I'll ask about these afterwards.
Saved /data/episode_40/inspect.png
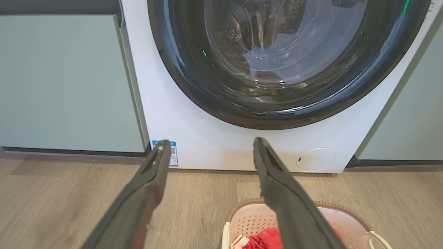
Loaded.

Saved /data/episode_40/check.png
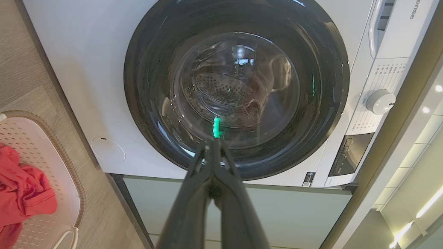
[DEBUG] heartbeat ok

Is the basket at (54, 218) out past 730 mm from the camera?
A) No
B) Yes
A
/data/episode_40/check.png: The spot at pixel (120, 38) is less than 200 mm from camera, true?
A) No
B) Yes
A
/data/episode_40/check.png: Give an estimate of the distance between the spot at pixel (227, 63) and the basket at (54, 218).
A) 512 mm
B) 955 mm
A
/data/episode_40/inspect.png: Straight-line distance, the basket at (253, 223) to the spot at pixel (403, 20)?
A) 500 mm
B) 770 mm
A
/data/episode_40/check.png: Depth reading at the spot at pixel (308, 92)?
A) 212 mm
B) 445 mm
B
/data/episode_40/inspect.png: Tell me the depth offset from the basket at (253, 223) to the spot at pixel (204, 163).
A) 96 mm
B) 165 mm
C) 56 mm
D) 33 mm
B
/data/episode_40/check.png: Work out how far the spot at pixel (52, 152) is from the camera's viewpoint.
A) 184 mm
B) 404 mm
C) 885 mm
B
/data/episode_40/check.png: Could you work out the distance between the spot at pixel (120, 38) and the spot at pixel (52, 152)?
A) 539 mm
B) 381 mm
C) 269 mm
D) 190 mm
C
